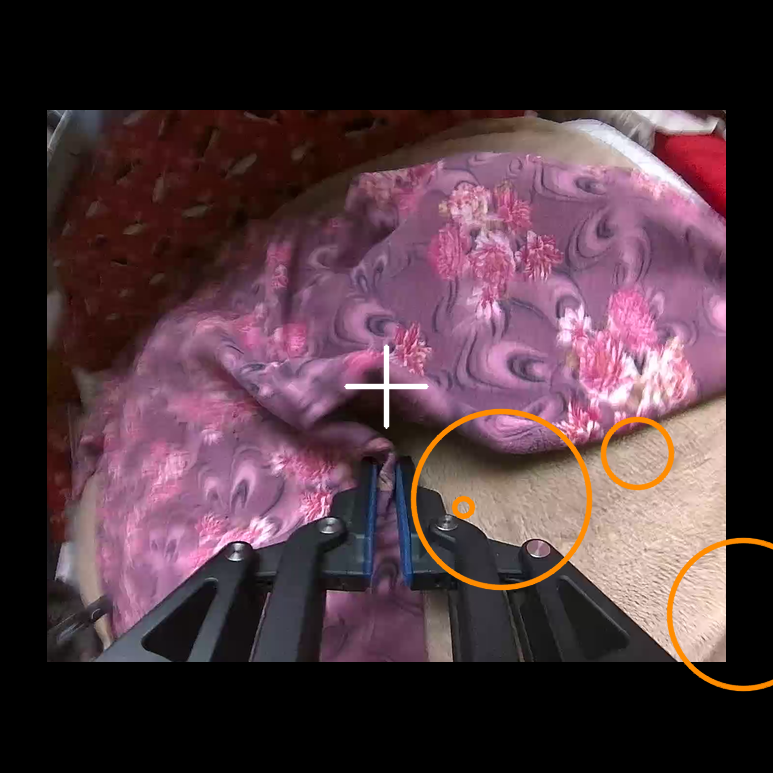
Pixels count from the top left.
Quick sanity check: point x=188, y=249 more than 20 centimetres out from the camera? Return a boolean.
true
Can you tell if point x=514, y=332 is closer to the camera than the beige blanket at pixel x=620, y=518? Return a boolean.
false
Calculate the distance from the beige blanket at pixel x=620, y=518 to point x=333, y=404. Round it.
11 centimetres
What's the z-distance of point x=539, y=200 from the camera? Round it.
11 centimetres
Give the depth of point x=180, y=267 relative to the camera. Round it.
31 centimetres
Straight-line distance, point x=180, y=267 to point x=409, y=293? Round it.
36 centimetres
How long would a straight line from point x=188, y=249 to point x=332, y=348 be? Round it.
32 centimetres
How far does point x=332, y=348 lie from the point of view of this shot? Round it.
13 centimetres
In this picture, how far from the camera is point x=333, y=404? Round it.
11 centimetres
